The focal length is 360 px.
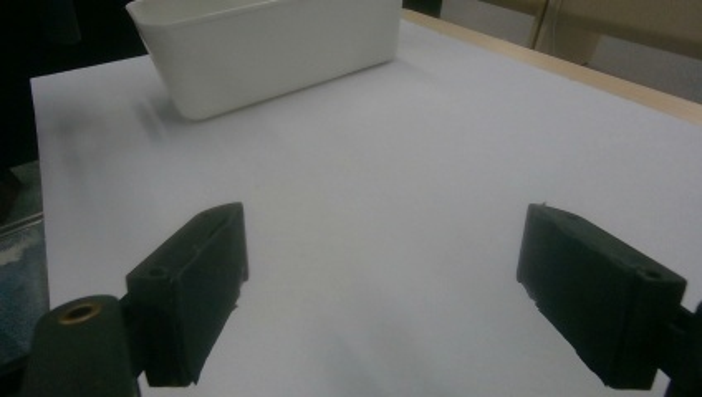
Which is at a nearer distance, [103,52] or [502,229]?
[502,229]

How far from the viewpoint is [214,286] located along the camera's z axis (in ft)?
0.254

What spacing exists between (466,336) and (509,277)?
0.165 feet

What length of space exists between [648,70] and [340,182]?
2.430 metres

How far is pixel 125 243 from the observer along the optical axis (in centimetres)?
24.4

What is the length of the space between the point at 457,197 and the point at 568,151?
118 millimetres

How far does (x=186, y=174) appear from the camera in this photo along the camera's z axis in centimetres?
29.5

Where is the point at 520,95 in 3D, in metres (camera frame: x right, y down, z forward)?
(0.179, -0.108, 0.375)

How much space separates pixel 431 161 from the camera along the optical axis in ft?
0.981

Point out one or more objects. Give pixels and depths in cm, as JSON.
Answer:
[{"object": "bin", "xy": [274, 45], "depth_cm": 34.8}]

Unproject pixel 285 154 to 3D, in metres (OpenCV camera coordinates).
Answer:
(-0.056, -0.038, 0.311)

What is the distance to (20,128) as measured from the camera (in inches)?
22.56

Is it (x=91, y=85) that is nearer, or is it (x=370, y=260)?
(x=370, y=260)

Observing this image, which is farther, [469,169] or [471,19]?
[471,19]

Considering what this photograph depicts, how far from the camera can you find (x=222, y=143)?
1.070 feet

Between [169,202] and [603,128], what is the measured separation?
379mm

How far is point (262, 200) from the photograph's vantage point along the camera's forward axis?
270 mm

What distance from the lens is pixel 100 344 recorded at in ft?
0.177
